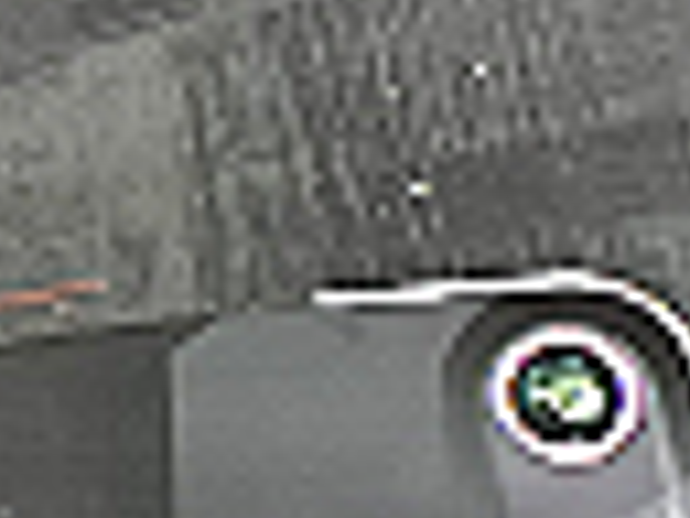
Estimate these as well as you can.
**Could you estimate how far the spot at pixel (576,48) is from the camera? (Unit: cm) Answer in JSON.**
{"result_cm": 73.4}

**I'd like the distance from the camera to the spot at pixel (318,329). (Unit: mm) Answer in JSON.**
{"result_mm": 454}

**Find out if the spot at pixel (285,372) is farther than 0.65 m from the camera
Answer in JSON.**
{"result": false}

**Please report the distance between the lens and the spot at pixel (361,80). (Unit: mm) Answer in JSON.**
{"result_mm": 749}

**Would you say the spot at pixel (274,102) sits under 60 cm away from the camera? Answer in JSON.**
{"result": false}

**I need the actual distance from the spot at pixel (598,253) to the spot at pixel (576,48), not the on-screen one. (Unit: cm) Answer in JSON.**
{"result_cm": 14.9}

